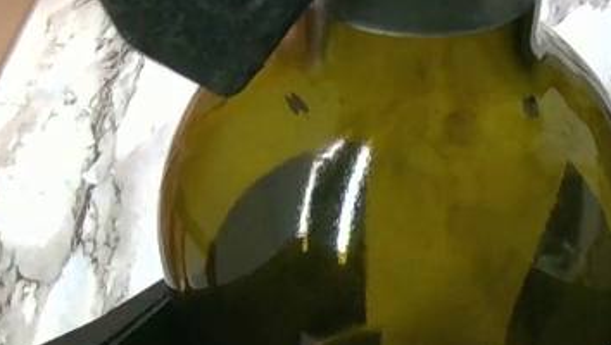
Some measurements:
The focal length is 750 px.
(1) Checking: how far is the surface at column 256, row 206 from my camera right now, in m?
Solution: 0.094
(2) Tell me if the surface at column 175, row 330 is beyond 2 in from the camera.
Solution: yes
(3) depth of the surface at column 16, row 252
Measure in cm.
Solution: 35.9
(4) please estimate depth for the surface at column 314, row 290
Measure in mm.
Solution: 91
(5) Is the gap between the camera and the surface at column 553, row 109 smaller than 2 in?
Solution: no
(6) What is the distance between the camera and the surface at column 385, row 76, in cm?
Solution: 8.2
